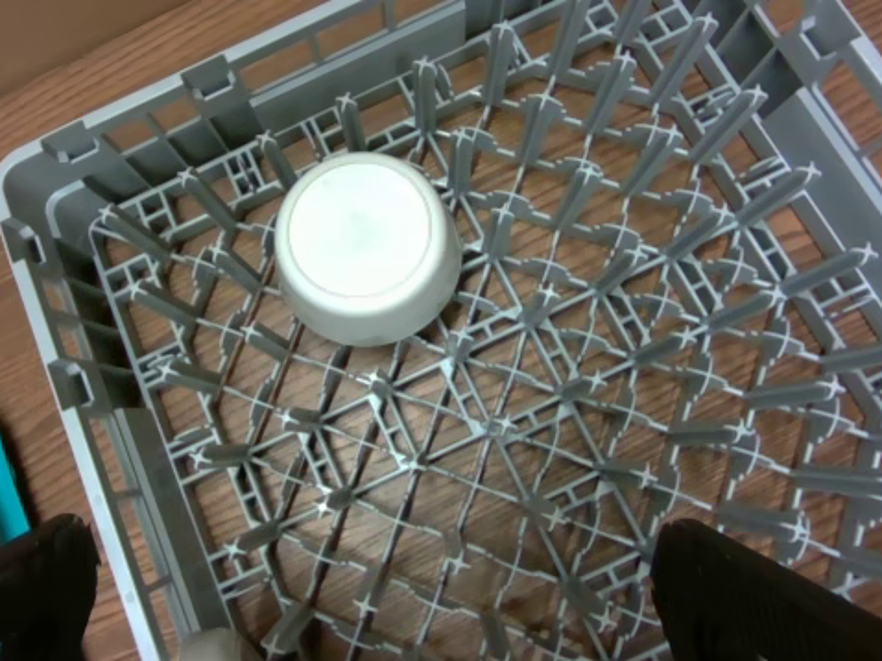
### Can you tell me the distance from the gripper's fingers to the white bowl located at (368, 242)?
10.0 in away.

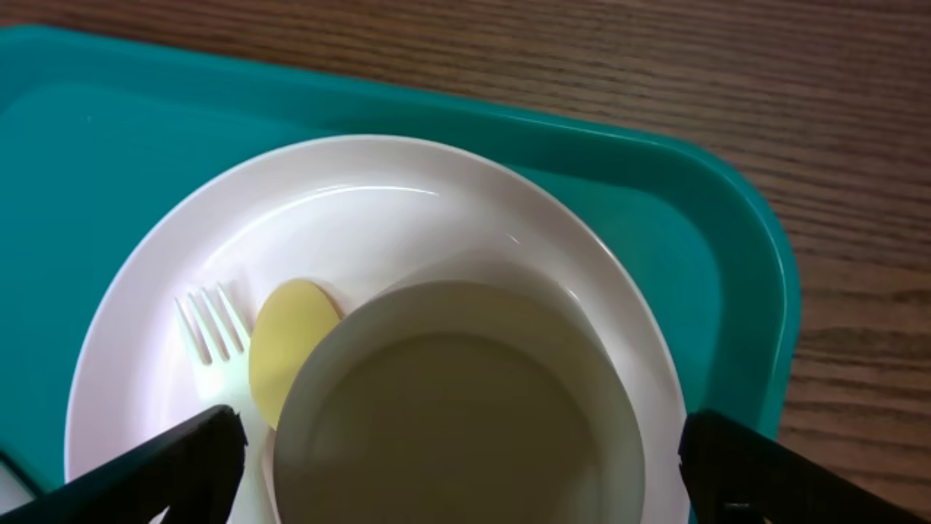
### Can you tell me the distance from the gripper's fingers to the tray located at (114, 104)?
7.0 in away.

